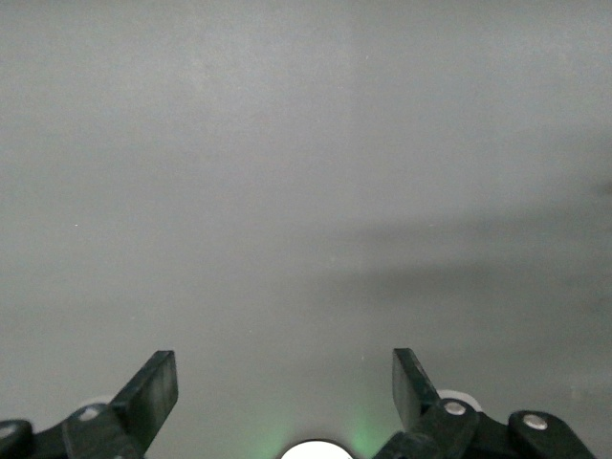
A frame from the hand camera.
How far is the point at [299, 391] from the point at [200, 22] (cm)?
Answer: 58.9
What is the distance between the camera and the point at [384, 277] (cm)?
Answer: 58.2
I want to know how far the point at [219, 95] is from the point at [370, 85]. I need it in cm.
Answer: 21.0
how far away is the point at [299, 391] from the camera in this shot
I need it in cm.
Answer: 63.8
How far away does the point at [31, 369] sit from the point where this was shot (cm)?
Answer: 63.5
